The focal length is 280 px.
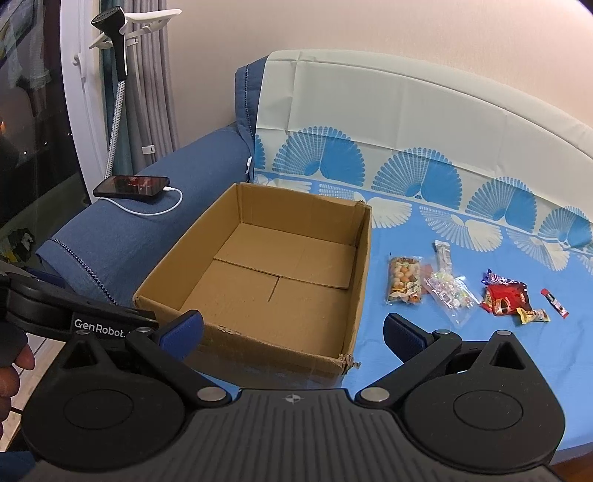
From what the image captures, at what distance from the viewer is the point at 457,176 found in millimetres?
676

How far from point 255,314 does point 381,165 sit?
0.55 meters

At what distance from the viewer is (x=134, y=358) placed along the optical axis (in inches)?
2.94

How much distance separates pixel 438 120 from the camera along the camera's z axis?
0.63 meters

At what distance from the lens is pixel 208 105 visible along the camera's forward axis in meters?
0.97

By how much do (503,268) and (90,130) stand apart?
150.8 centimetres

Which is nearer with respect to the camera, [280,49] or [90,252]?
[90,252]

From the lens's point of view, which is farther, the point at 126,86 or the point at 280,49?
the point at 280,49

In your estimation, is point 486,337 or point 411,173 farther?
point 411,173

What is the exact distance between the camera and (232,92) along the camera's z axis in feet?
3.00

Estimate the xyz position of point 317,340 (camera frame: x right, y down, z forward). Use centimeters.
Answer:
(3.4, 13.5, 39.4)

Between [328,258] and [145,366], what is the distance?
0.48 m

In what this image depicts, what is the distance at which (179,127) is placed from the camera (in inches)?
41.93

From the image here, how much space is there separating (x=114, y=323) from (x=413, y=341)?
0.15m

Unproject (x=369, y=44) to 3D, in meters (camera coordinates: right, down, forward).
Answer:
(0.234, -0.639, 0.674)

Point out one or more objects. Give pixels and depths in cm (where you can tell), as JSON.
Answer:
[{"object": "empty brown cardboard box", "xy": [267, 281], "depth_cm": 48.7}, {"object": "phone", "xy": [132, 187], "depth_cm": 45.4}, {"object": "red stick", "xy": [556, 307]}, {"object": "slim clear stick pack", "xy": [441, 254]}, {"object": "red packet", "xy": [506, 298], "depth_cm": 46.5}, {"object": "small gold wrapper", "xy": [534, 316]}]

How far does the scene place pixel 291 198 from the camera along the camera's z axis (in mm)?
551

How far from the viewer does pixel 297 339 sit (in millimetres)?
393
